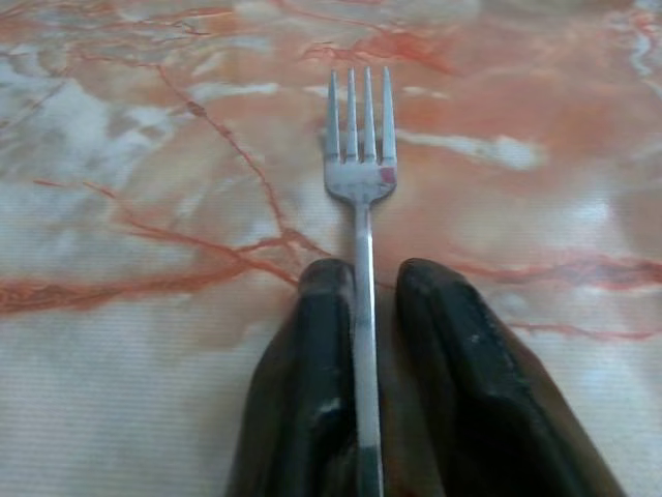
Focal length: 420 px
Q1. need distance the point at (126,377) to the point at (216,75)
Report lengths in metres. Answer in a sentence.
A1. The distance is about 0.131 m.

Q2. From where this photo was taken, how far away is the point at (216,75)? Report lengths in metres. Answer in a sentence.
A2. It's 0.178 m away.

Q3. Next, the distance between the point at (470,136) and the point at (362,233). Report lengths in metres. Tell me briefly.
A3. Roughly 0.058 m.

Q4. How much more remote from the camera is the point at (470,136) than the point at (126,377)? Report lengths in metres. Answer in a sentence.
A4. The point at (470,136) is 0.046 m farther back.

Q5. dist the point at (379,466) to the point at (78,281)? Report lengths in metres. Tell me briefly.
A5. 0.093 m

Q6. depth of the point at (78,281)
Report lengths in metres. Answer in a sentence.
A6. It's about 0.116 m away.

Q7. What's the range from the camera to the point at (379,466)? Report lengths in metres. Answer in a sentence.
A7. I'd say 0.078 m.

Q8. Which is closer: the point at (590,367), the point at (362,233)? Tell me briefly.
A8. The point at (590,367), it seems.

